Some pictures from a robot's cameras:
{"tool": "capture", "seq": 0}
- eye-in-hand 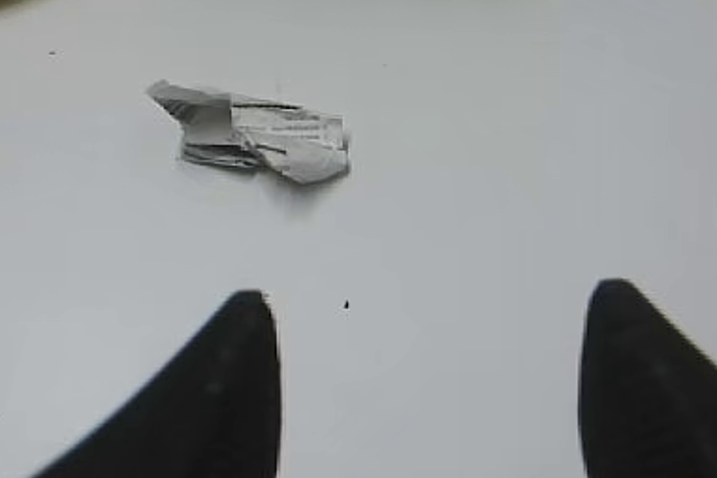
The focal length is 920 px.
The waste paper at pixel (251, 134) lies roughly 29.9 cm from the fingertips.
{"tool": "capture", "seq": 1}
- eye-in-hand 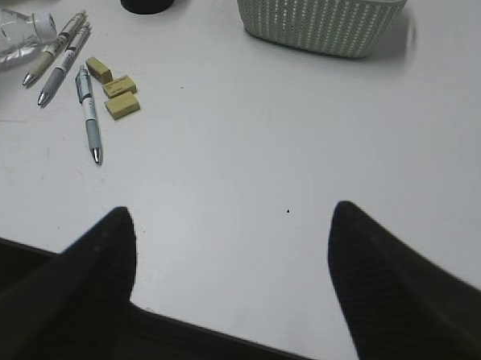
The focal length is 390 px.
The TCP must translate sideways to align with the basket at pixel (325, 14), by 10.7 cm to the right.
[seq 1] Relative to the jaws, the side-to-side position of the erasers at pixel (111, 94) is 12.8 cm to the left.
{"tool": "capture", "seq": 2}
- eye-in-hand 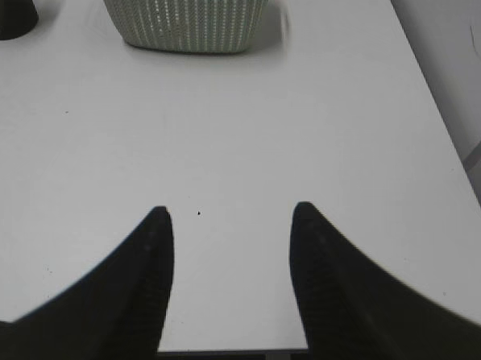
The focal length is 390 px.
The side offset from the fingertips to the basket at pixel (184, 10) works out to 4.9 cm to the left.
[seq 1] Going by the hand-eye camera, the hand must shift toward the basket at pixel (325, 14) up.
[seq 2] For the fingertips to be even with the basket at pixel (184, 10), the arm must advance 37.7 cm.
